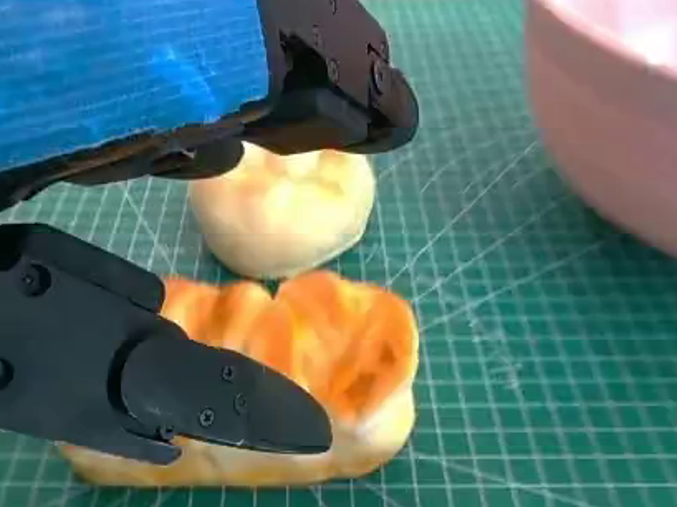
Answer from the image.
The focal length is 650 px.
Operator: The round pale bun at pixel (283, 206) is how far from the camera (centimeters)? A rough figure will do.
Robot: 24
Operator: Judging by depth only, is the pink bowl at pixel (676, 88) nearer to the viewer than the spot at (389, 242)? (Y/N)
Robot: Y
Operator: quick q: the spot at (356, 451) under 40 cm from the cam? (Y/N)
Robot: Y
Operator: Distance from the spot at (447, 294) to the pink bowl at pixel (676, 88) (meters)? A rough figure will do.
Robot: 0.10
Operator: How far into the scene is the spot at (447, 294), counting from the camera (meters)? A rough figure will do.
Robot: 0.26
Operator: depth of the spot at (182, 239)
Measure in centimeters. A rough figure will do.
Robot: 28
